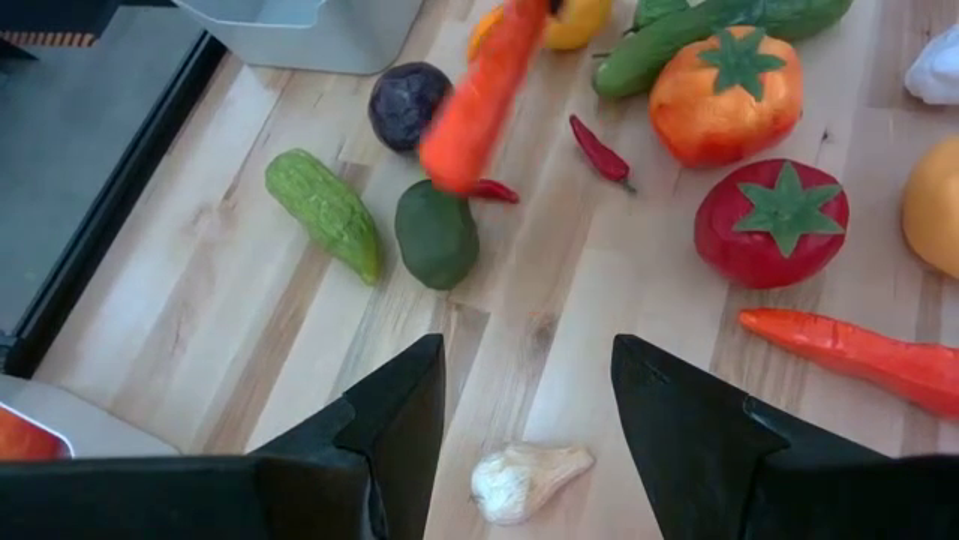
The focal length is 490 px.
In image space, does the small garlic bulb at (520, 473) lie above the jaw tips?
no

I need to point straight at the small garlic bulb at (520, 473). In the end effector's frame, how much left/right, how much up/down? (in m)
0.008 m to the right, then 0.120 m down

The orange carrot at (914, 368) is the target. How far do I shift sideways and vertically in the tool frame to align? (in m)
0.187 m to the right, then 0.060 m down

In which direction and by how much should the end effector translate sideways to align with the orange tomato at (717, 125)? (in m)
0.117 m to the right

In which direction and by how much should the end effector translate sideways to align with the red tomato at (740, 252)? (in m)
0.116 m to the right

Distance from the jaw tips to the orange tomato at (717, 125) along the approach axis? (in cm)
~18.0 cm

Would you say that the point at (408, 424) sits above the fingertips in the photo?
no

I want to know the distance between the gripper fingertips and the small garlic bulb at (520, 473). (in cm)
~15.5 cm

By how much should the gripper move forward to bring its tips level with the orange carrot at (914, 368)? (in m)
~0.097 m

